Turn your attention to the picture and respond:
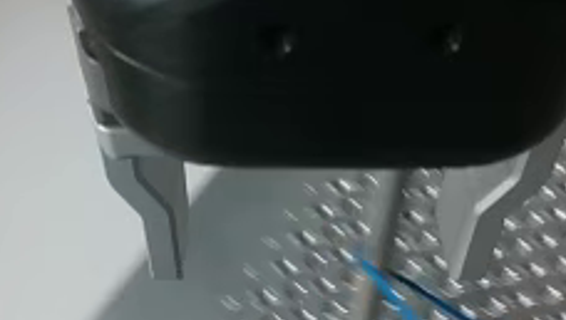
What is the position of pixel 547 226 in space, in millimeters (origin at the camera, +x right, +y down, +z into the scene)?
(131, 33, 377)

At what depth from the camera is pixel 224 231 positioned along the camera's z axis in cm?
36.6

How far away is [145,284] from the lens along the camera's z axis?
0.343m

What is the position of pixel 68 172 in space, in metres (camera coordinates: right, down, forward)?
(-0.112, 0.006, 0.391)

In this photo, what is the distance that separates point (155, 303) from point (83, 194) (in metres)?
0.078

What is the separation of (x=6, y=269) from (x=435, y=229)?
207 millimetres

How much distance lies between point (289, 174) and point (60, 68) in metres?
0.157

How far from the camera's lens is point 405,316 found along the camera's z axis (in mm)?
335

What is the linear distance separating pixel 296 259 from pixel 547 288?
0.117 m

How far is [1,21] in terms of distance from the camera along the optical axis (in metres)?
0.474

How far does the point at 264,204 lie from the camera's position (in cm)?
37.9

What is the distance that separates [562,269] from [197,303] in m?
0.174

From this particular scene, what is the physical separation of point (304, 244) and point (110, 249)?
93 mm

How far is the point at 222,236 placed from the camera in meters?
0.364

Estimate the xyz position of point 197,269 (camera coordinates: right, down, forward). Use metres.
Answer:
(-0.040, 0.051, 0.350)

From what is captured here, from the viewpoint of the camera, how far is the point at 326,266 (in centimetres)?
35.4

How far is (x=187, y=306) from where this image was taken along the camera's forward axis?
0.336 meters

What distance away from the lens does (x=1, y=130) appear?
1.344 ft
